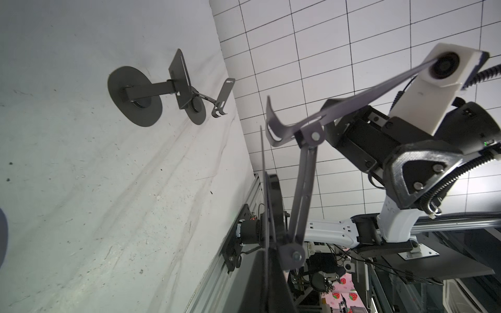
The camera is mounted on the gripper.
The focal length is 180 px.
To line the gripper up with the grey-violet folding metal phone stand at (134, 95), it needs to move 18.0 centimeters to the left.
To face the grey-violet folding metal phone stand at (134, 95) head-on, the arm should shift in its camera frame up.
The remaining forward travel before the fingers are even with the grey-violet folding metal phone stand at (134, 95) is 20.2 centimeters.
